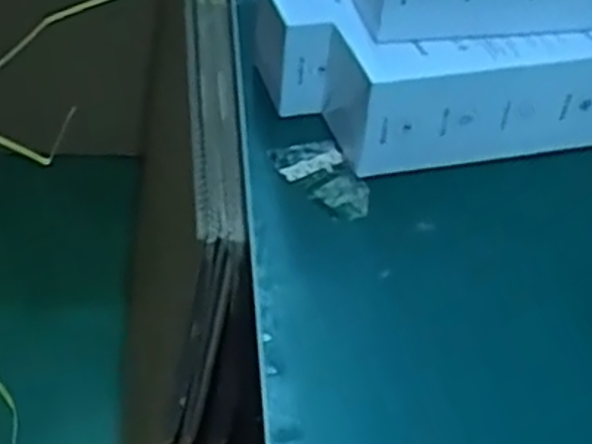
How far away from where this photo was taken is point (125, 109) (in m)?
1.57

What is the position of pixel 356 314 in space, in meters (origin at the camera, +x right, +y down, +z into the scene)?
(0.031, 0.047, 0.453)

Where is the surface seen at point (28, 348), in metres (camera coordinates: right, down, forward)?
(-0.445, 0.211, 1.432)

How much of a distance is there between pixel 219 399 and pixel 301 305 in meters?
0.17

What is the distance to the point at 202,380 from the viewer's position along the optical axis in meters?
0.59

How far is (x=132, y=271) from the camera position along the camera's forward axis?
1496 mm

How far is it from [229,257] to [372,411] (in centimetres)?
15.0

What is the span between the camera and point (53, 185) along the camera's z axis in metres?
1.63

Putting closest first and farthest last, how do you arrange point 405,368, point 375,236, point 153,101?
point 405,368 < point 375,236 < point 153,101

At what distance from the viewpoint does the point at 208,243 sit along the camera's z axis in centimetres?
51.7

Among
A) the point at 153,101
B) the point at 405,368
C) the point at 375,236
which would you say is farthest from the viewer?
the point at 153,101

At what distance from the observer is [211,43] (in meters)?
0.70

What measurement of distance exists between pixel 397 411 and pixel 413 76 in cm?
18.9

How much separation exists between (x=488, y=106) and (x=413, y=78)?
0.192ft

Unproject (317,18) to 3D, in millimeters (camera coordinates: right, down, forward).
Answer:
(13, -126, 541)

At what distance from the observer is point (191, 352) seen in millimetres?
582

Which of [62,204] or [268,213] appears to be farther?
[62,204]

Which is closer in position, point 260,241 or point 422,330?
point 422,330

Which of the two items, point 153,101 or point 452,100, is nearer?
point 452,100

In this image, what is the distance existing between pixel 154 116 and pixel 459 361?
4.075 ft

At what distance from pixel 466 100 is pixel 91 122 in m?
1.19

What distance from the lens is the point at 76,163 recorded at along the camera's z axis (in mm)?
1648

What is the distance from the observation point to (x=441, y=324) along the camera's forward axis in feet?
1.48
